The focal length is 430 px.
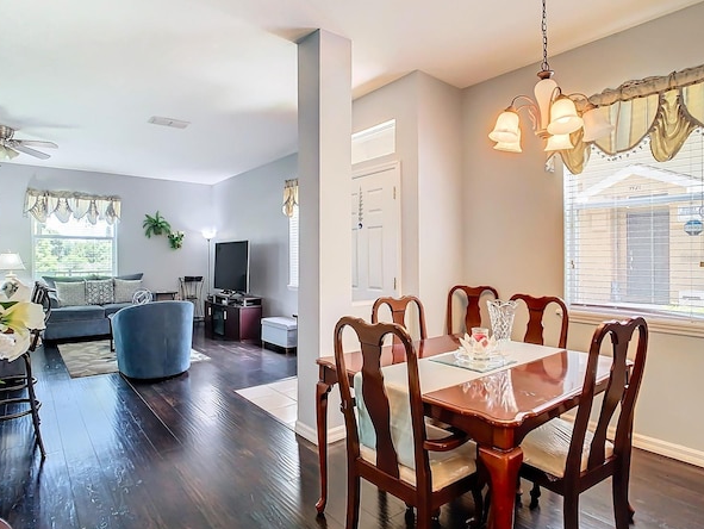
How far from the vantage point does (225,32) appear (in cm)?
291

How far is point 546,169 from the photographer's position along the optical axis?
331 centimetres

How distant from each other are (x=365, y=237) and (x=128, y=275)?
17.7ft

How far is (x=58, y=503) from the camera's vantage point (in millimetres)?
2193

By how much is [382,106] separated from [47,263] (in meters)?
6.26

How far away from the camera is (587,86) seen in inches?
122

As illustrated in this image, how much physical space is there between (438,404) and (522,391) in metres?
0.37

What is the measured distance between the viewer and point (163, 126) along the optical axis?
193 inches

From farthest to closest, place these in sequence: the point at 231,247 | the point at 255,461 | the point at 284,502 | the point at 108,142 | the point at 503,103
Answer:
1. the point at 231,247
2. the point at 108,142
3. the point at 503,103
4. the point at 255,461
5. the point at 284,502

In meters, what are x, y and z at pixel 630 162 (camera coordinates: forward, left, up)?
(2.92, -1.89, 0.69)

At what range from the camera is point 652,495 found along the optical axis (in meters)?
2.31

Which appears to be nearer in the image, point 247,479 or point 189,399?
point 247,479

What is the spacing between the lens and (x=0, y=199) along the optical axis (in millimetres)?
6493

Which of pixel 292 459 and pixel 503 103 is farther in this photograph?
pixel 503 103

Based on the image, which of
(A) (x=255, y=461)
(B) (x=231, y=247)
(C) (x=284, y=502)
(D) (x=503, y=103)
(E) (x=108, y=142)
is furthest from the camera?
(B) (x=231, y=247)

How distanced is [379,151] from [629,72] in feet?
6.82

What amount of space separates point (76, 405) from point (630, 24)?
5.11 metres

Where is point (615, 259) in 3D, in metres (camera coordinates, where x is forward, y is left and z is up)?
(3.00, -1.82, 0.04)

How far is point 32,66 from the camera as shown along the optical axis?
3.35 meters

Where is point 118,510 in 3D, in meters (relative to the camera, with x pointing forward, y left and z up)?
(2.15, 1.18, -1.24)

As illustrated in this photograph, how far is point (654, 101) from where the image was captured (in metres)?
2.73

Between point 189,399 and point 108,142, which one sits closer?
point 189,399

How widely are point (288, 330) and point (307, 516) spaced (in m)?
3.54
